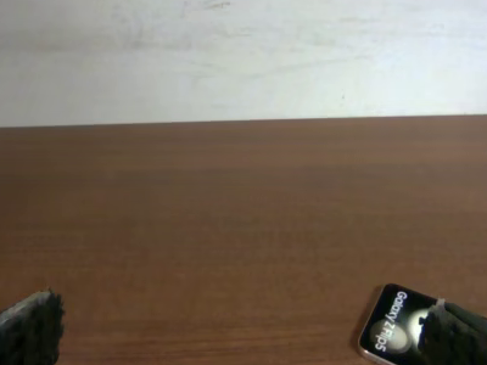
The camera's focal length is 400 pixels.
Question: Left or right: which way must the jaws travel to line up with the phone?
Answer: Right

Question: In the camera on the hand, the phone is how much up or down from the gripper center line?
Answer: 14.4 cm down

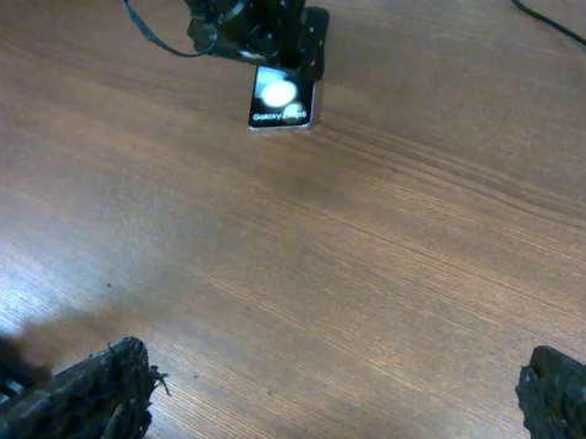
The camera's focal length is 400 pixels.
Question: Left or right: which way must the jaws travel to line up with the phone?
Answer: Left

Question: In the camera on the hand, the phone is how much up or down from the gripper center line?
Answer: 1.7 cm up

